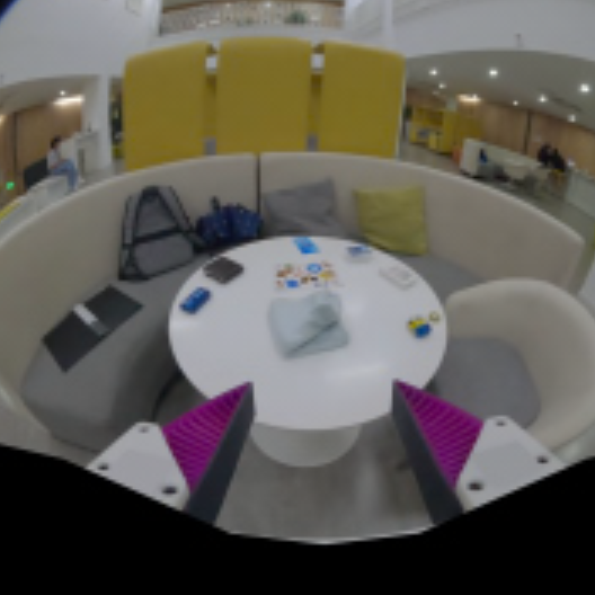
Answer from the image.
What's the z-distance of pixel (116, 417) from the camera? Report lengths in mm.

~782 millimetres

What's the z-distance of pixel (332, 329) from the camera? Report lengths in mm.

~763 millimetres

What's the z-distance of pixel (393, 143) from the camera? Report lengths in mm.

~1743 millimetres

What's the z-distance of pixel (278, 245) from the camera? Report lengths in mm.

~1134 millimetres

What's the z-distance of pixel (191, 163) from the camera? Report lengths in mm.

~1461 millimetres

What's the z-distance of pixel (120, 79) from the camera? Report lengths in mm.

~5552 millimetres

